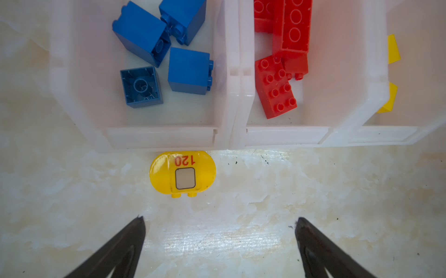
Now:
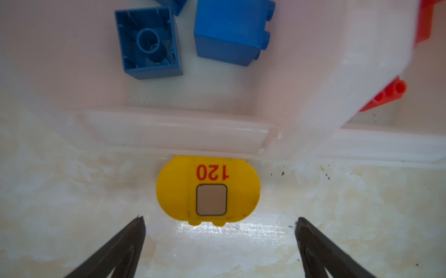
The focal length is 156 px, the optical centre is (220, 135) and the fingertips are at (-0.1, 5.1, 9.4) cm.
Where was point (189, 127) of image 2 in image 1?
[168, 132]
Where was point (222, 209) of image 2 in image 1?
[192, 184]
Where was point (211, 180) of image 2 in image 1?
[184, 165]
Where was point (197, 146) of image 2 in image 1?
[174, 144]
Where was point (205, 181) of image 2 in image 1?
[180, 166]
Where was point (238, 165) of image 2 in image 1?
[200, 155]
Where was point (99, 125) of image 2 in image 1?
[115, 136]
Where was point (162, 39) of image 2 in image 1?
[149, 82]
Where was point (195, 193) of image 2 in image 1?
[174, 175]
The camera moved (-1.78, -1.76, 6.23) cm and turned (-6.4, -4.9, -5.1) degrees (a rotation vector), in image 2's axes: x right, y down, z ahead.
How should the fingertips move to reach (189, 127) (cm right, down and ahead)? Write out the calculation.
Match in image 1: (168, 132)
Lens distortion: small
Corrected for the turn = (168, 132) rotated by (6.4, 4.9, 5.1) degrees = (183, 111)
Disparity in y = 111 - 127 = -16 px
Pixels from centre = 111 - 135 = -24 px
Depth = (focal length * move down - pixels from centre * move ahead) / disparity = (156 * (-1.76) - (-24) * 6.23) / (-16) = (-274.56 - (-149.52)) / (-16) = -125.04 / (-16) = 7.8 cm
Right of the camera = (x - centre x) * depth / focal length = (189 - 220) * 7.8 / 156 = -1.5 cm
Down from the camera = (y - centre y) * depth / focal length = (127 - 135) * 7.8 / 156 = -0.4 cm
From the fingertips = (right, down, depth) - fingertips = (-1.5, -0.4, 7.8) - (-0.1, 5.1, 9.4) = (-1.4, -5.5, -1.6) cm
If I closed now, would that point be between the fingertips? no
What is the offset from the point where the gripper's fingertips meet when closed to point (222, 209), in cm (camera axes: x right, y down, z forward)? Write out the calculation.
Match in image 1: (192, 184)
Lens distortion: small
Corrected for the turn = (192, 184) rotated by (6.4, 4.9, 5.1) degrees = (203, 163)
Disparity in y = 163 - 209 = -46 px
Pixels from centre = 163 - 135 = 28 px
Depth = (focal length * move down - pixels from centre * move ahead) / disparity = (156 * (-1.76) - 28 * 6.23) / (-46) = (-274.56 - 174.44) / (-46) = -449 / (-46) = 9.8 cm
Right of the camera ≈ 0.1 cm
Down from the camera ≈ 4.3 cm
From the fingertips = (right, down, depth) - fingertips = (0.1, 4.3, 9.8) - (-0.1, 5.1, 9.4) = (0.2, -0.8, 0.4) cm
If I closed now, would that point be between the fingertips? maybe
